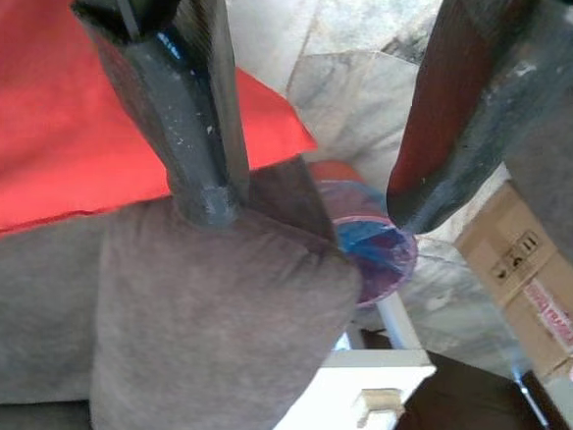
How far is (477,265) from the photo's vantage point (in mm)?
1045

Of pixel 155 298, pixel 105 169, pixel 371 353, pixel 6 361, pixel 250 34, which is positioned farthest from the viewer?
pixel 371 353

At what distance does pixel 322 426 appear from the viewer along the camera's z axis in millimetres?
1020

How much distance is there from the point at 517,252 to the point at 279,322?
2.668 feet

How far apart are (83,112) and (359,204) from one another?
51.5cm

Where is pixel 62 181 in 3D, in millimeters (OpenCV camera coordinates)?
(-162, -24, 278)

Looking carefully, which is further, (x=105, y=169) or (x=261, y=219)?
(x=261, y=219)

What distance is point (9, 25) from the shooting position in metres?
0.287

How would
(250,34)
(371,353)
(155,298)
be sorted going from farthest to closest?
(371,353)
(250,34)
(155,298)

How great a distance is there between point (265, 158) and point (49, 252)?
0.964ft

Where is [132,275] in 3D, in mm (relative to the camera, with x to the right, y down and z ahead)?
(-145, 57, 366)

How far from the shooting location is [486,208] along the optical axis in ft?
3.432

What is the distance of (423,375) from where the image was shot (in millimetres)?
925

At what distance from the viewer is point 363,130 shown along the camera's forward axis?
2.875 feet

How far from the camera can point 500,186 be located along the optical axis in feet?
3.333

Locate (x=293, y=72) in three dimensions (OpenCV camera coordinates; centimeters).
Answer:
(1.5, -28.6, 77.8)

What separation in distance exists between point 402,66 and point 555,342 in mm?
679

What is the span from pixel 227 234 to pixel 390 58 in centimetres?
60.1

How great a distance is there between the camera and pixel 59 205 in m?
0.286

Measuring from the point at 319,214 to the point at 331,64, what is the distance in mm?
413

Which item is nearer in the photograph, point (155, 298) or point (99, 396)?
point (155, 298)

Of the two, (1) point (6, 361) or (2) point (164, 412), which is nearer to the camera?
(2) point (164, 412)

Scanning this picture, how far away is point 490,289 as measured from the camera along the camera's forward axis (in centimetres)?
99.9
